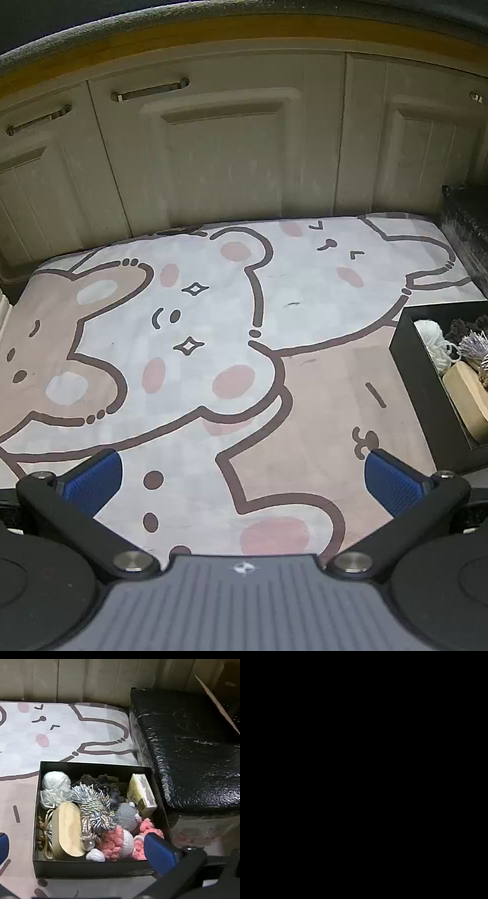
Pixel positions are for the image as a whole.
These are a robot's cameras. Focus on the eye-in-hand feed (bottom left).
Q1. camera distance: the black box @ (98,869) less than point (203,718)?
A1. yes

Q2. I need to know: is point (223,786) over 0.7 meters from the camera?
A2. no

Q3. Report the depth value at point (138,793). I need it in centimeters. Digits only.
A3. 40.0

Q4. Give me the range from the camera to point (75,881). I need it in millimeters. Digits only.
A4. 319

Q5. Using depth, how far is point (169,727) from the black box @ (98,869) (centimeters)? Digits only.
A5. 32.7

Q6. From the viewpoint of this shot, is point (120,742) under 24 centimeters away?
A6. no

